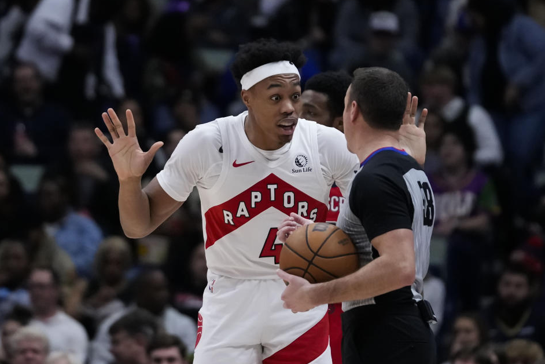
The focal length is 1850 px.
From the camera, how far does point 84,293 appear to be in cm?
2042

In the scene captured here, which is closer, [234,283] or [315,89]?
[234,283]

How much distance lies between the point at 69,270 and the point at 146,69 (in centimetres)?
601

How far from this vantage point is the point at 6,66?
984 inches

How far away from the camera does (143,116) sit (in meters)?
24.7

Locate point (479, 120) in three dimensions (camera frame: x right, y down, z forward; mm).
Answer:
(2565, -755, 22860)

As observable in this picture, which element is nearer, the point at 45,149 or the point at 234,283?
the point at 234,283

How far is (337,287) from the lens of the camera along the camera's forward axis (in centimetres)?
907

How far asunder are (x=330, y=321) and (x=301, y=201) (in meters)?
1.59

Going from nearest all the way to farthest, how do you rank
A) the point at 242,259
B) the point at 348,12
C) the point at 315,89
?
the point at 242,259, the point at 315,89, the point at 348,12

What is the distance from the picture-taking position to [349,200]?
9.43 m

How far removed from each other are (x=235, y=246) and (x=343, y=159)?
900 millimetres

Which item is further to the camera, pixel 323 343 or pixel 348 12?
pixel 348 12

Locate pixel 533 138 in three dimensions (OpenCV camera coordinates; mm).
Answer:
(3431, -575, 24329)

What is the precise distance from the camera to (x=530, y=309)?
19.5m

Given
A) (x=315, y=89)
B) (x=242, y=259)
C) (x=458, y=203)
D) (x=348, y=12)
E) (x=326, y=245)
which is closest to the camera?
(x=326, y=245)

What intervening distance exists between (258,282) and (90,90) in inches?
533

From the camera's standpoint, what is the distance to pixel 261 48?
11711mm

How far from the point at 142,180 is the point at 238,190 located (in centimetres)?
1112

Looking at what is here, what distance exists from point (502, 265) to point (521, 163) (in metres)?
2.29

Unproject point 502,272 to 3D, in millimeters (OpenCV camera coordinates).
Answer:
(2592, 1020, 20829)

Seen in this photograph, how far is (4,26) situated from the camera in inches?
983

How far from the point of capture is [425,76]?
23.6 metres
